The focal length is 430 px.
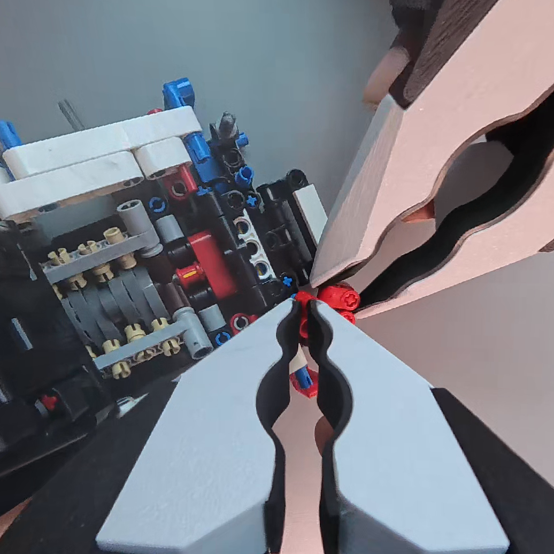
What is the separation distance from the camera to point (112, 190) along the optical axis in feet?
0.447

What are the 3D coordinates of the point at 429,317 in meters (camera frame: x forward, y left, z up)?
(0.196, -0.073, -0.021)

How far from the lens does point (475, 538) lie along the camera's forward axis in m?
0.057

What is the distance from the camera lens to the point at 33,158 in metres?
0.125

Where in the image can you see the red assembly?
(341, 298)

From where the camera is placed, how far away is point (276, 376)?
9.8 cm

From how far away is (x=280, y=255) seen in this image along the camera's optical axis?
0.517 feet

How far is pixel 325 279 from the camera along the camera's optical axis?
149 millimetres

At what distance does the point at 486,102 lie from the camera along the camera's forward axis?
0.113 m

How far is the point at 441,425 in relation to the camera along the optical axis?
7.9cm

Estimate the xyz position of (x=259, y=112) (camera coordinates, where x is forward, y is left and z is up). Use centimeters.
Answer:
(18.7, 0.5, 6.2)
